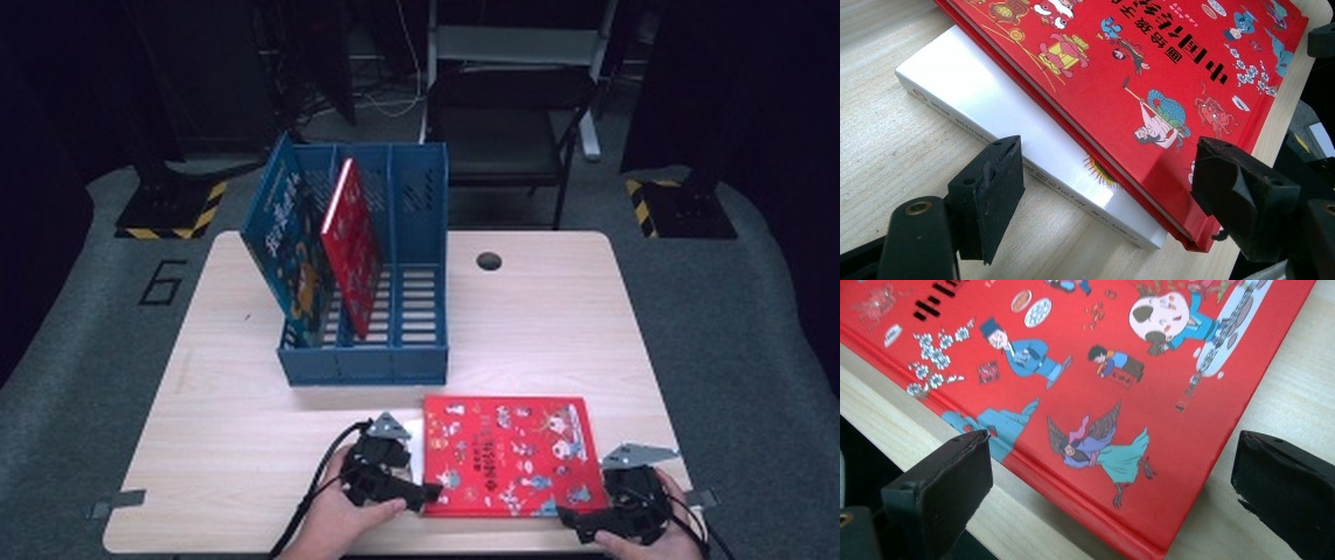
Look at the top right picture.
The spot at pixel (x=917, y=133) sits 10.5 centimeters from the camera.
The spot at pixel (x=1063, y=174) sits 10.6 centimeters from the camera.
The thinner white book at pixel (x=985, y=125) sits 10.1 centimeters from the camera.
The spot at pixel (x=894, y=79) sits 10.9 centimeters from the camera.
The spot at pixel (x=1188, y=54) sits 14.2 centimeters from the camera.
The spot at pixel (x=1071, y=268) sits 10.7 centimeters from the camera.
